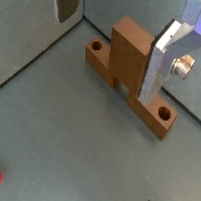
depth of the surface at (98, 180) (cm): 29
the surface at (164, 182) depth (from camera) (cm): 29
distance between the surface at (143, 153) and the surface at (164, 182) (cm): 4
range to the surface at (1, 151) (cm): 30
